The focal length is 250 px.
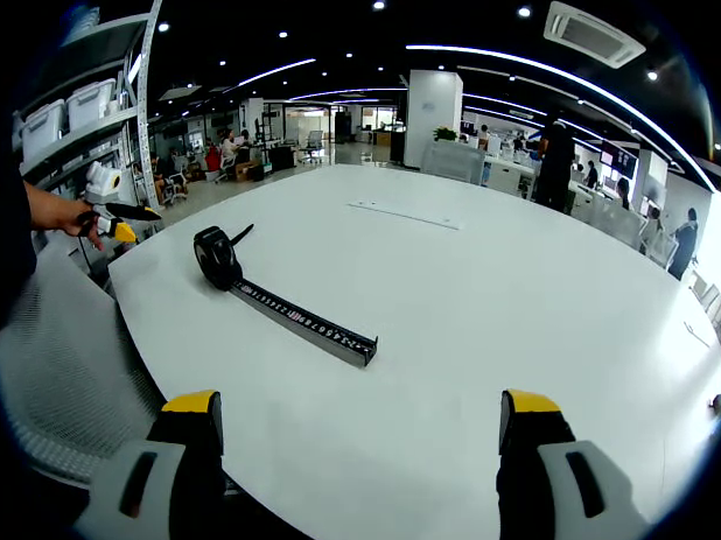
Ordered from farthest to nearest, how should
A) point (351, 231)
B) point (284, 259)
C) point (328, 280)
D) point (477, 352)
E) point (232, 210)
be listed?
1. point (232, 210)
2. point (351, 231)
3. point (284, 259)
4. point (328, 280)
5. point (477, 352)

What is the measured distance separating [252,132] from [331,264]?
6039 millimetres

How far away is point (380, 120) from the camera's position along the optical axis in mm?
5332

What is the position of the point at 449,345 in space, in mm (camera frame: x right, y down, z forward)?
(102, 86, 259)

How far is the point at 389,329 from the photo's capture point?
28.2 centimetres

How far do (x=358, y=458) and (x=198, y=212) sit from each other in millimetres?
790

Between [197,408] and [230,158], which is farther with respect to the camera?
[230,158]

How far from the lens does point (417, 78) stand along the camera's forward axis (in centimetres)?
429.3

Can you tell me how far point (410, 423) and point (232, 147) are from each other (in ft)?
17.036

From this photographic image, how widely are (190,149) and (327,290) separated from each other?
258.01 inches

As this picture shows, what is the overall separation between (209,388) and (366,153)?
19.229ft

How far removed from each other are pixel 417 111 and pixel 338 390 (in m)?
5.952

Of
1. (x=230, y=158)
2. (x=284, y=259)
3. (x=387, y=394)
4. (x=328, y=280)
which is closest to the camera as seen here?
(x=387, y=394)

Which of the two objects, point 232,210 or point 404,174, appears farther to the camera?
point 404,174

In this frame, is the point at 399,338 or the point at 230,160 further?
the point at 230,160

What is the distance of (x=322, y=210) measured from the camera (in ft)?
2.004

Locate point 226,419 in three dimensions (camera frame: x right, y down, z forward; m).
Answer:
(-0.125, 0.138, 0.174)

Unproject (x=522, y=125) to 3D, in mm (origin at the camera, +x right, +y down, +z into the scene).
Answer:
(4209, -3860, 4620)

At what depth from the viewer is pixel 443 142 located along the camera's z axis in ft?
5.054

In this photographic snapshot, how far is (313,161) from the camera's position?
4885 mm

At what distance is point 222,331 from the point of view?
0.267 metres

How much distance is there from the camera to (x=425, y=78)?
13.869 ft

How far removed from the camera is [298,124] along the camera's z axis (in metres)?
5.207
